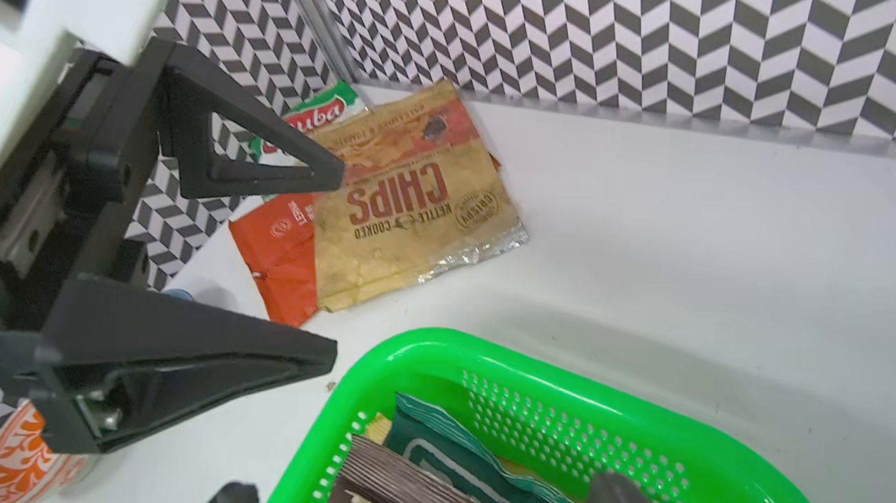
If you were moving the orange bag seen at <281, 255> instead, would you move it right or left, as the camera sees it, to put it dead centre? right
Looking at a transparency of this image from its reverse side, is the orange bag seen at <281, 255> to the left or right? right
